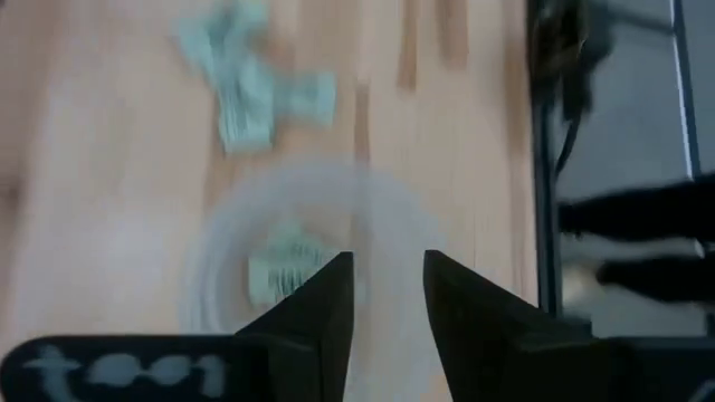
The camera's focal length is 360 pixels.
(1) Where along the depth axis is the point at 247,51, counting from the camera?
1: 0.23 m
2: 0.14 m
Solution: 1
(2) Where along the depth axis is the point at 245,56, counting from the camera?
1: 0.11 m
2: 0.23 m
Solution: 2
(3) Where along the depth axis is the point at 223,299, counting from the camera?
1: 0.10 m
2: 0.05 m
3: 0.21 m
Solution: 3
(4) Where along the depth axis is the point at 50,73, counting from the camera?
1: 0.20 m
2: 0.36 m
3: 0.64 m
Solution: 1
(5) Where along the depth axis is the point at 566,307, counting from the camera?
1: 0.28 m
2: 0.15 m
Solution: 1
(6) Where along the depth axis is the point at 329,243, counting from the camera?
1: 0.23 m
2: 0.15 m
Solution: 1
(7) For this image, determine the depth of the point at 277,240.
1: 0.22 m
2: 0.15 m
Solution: 1
